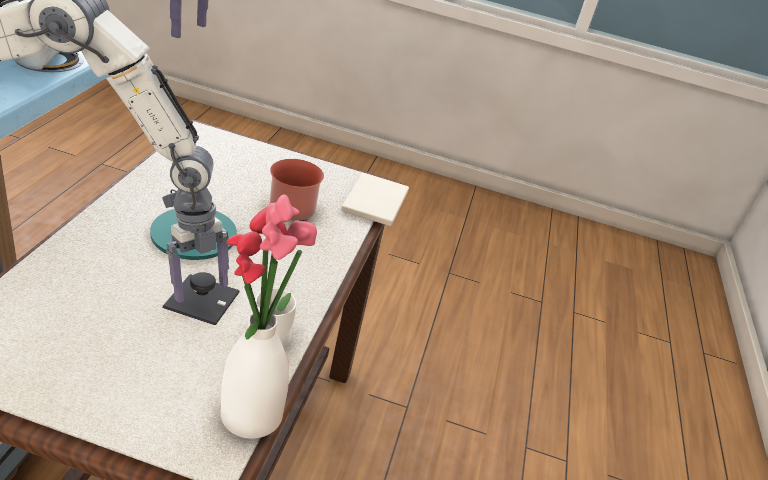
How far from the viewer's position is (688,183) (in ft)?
10.42

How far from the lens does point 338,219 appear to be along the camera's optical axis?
163.5 centimetres

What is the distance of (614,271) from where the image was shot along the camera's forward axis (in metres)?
3.04

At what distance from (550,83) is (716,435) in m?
1.61

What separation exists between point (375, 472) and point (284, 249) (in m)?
1.29

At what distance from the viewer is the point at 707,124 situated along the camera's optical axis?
3.01m

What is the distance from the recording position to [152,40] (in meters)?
3.49

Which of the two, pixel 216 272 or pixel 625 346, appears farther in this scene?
pixel 625 346

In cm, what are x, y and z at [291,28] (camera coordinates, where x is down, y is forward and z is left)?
(-100.5, 326.7, 44.0)

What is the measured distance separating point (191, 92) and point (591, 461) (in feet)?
8.55

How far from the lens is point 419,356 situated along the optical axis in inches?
93.83

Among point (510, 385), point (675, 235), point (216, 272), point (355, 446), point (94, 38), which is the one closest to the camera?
point (94, 38)

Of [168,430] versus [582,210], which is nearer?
[168,430]

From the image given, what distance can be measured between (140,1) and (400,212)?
1.68 meters

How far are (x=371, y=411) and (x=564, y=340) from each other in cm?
86.4

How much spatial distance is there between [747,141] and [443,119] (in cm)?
134.8

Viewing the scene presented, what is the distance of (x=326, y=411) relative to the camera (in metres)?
2.12

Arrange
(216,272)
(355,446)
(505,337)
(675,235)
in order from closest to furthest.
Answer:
(216,272)
(355,446)
(505,337)
(675,235)

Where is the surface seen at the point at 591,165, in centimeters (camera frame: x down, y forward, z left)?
(-35.2, 324.9, -98.1)

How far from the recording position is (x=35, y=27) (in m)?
1.00

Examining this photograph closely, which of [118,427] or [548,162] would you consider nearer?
[118,427]

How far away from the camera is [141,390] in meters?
1.13

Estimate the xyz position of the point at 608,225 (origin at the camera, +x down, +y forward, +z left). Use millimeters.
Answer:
(-71, 3356, -1096)
